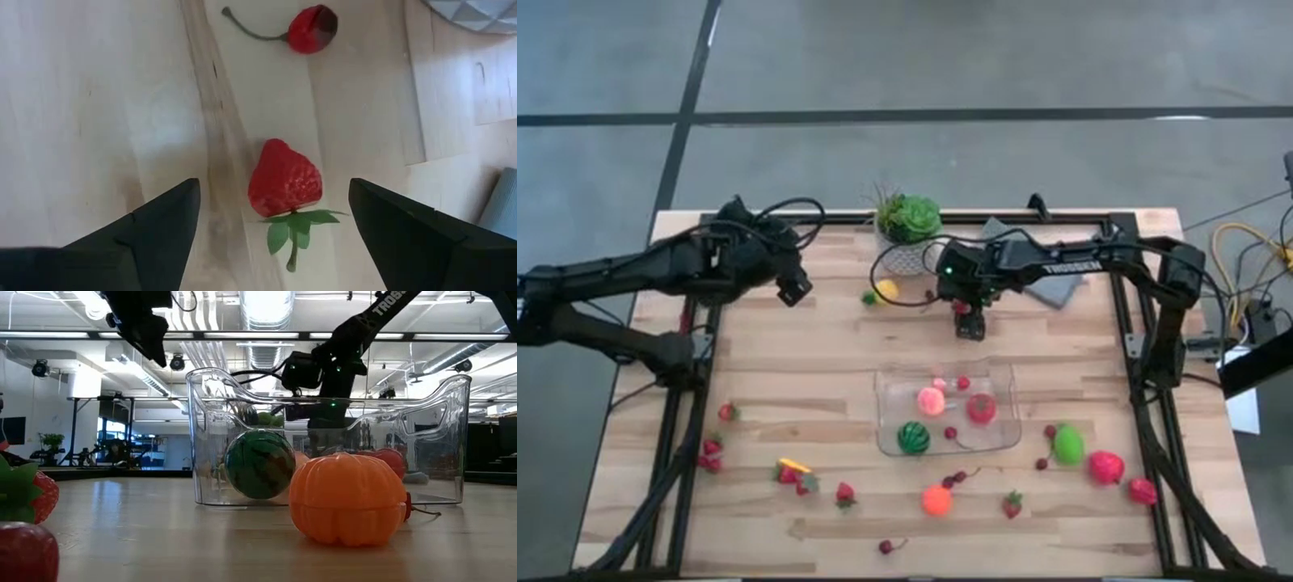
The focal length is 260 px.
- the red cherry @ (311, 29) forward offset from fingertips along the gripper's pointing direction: 1 inch.
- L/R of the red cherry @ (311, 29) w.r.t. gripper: Right.
